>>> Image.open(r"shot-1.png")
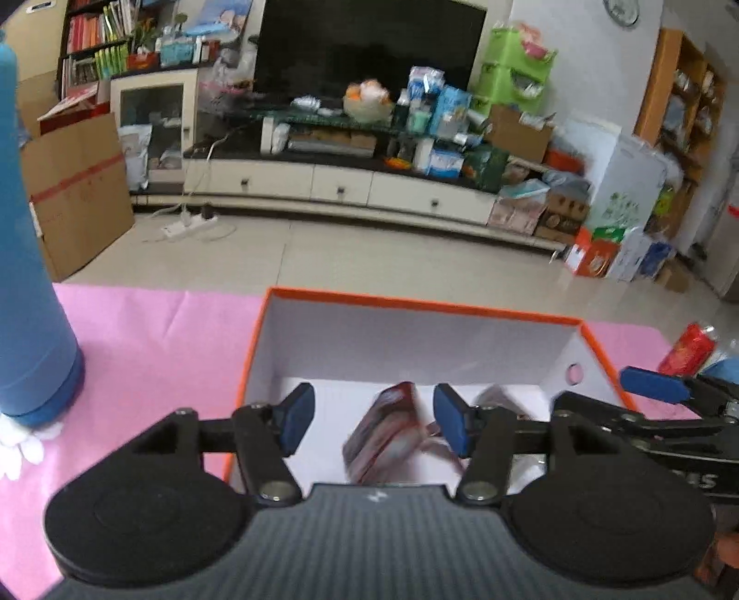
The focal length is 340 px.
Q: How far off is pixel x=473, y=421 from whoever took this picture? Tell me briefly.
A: Looks like 10.0cm.
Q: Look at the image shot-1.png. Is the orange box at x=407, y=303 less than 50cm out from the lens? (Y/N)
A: Y.
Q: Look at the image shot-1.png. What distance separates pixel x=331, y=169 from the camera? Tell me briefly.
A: The camera is 129.7cm from pixel x=331, y=169.
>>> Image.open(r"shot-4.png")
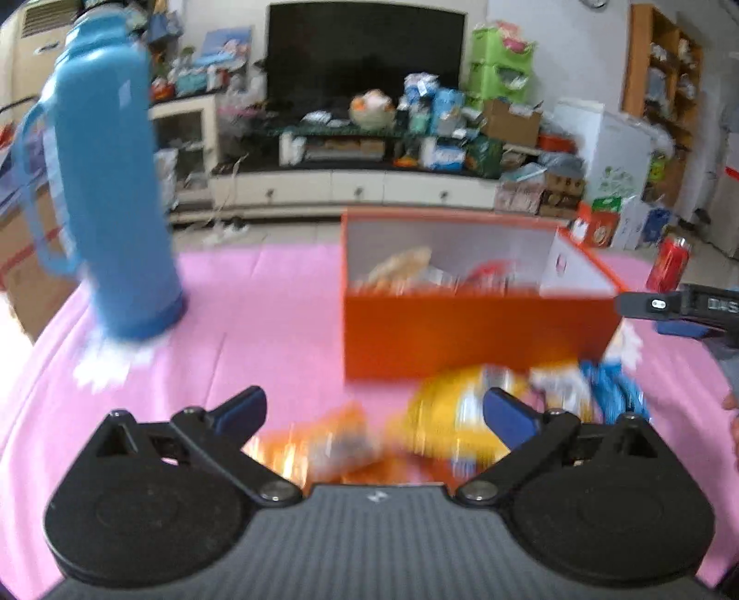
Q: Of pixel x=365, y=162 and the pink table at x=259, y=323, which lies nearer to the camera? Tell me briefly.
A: The pink table at x=259, y=323, I think.
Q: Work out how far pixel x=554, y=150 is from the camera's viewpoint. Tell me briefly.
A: It's 157.3cm away.
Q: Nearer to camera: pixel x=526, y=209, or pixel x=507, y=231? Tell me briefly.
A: Pretty sure it's pixel x=507, y=231.
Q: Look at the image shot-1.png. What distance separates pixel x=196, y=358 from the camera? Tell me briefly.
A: Approximately 29.9cm.
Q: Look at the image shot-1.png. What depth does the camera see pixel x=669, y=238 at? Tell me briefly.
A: 191.8cm.
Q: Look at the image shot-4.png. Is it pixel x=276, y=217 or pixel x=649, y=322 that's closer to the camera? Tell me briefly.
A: Pixel x=649, y=322 is the nearer one.
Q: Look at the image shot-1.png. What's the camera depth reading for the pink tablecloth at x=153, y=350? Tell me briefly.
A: I'd estimate 29.1cm.
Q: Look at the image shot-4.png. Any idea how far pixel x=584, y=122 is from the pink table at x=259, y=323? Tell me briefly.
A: About 201.6cm, straight-line.
